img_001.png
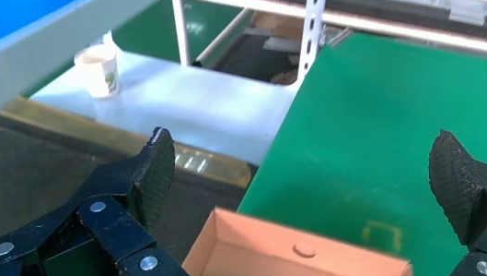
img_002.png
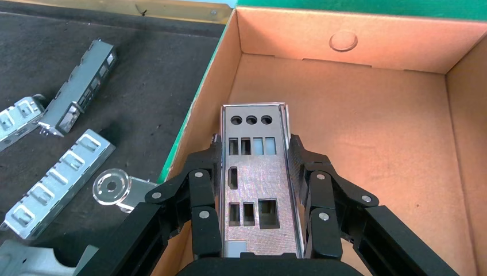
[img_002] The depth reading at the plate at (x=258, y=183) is 16.0 cm.
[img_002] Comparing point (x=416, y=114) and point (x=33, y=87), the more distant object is point (x=33, y=87).
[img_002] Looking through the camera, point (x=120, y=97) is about 30.2 cm away.
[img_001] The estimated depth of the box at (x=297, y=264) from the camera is 39.0 cm.
